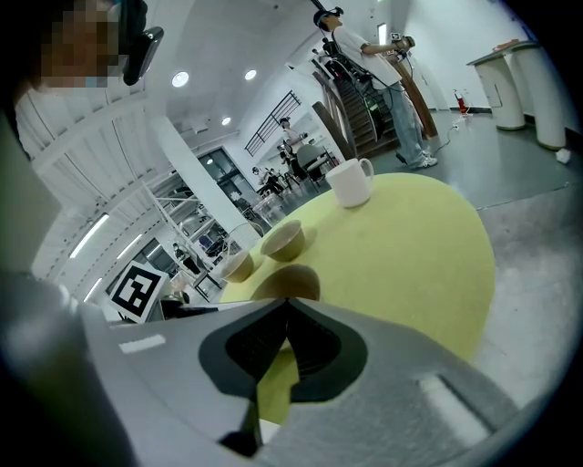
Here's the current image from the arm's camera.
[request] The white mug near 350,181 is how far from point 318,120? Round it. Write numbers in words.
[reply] two hundred forty-five centimetres
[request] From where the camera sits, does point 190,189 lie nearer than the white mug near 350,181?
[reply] no
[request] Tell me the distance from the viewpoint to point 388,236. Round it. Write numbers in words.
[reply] eighteen centimetres
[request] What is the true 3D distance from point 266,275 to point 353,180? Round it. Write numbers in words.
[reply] twenty-nine centimetres
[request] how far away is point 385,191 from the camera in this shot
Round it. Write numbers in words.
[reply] twenty-six centimetres
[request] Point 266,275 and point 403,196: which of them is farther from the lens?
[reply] point 266,275
